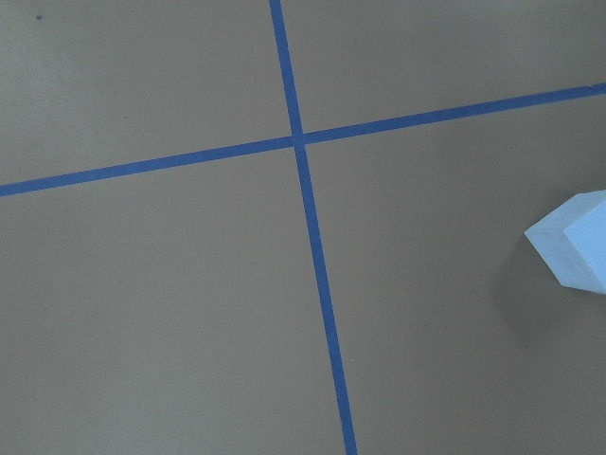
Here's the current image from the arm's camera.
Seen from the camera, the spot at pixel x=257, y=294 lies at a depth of 394 millimeters.
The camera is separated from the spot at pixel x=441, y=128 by 395 millimeters.
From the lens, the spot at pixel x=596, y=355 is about 392 millimeters away.
